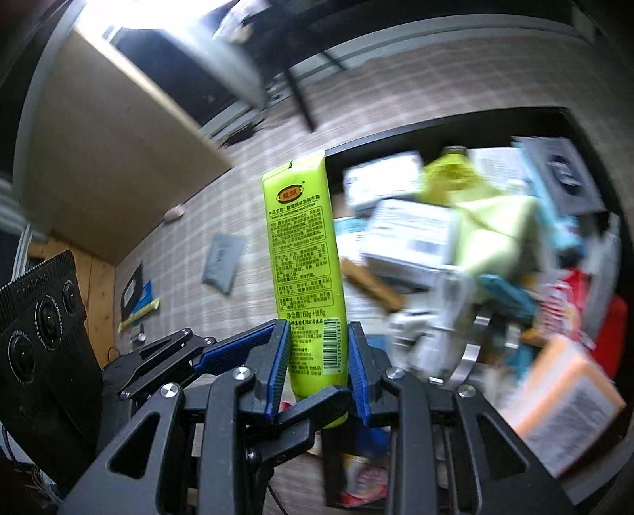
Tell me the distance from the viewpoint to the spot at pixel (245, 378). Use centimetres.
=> The spot at pixel (245, 378) sits about 7.6 cm away.
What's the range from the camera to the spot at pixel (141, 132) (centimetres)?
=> That's 26.2 cm.
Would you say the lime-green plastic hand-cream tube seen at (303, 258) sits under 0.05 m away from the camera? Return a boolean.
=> False
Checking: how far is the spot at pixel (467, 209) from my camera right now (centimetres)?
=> It's about 14.6 cm away.
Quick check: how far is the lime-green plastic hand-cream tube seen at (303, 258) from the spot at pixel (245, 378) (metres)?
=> About 0.065 m.
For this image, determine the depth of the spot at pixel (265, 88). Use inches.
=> Depth: 13.5 in.
